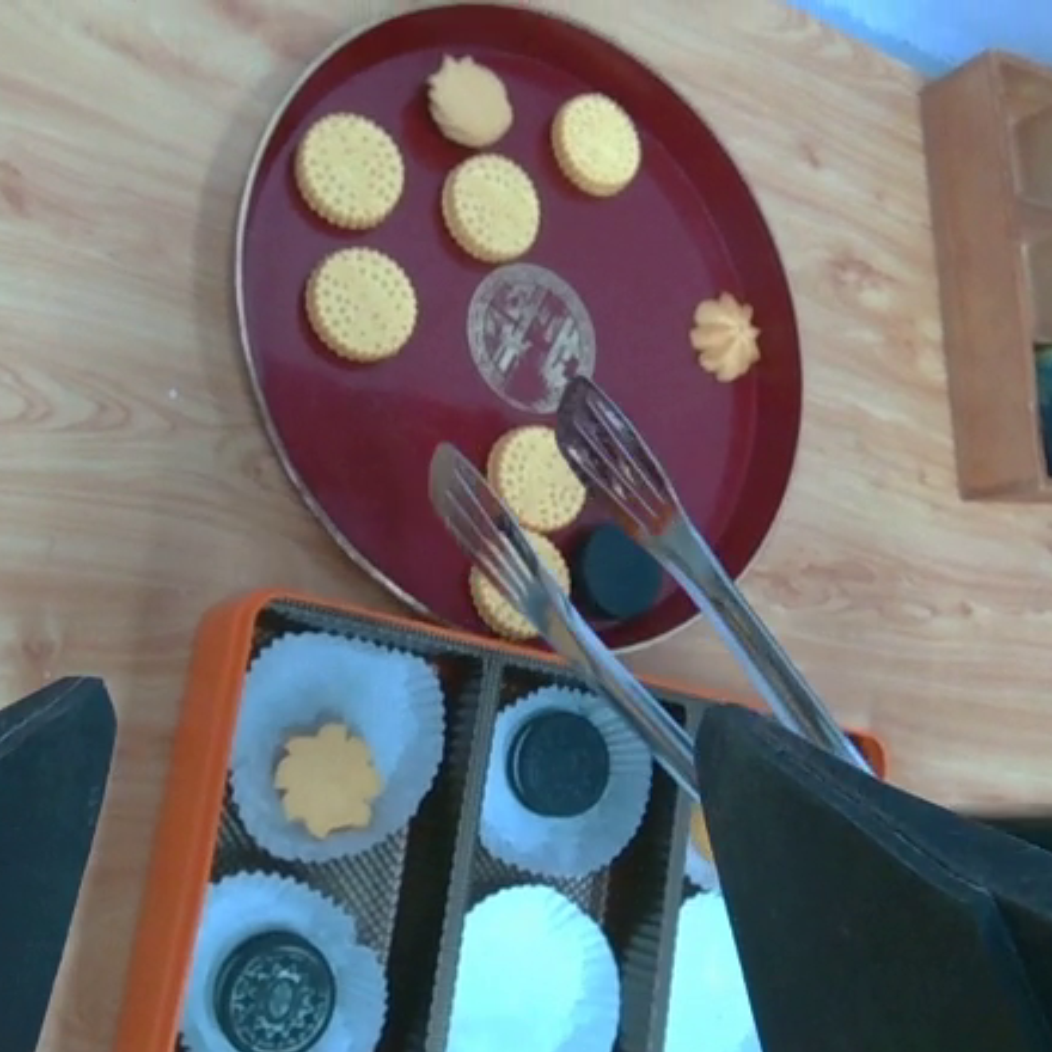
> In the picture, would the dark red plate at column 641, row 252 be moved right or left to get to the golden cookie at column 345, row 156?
left
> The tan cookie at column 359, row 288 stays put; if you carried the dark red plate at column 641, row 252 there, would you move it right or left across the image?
left
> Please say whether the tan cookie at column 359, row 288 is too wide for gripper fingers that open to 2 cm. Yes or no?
yes
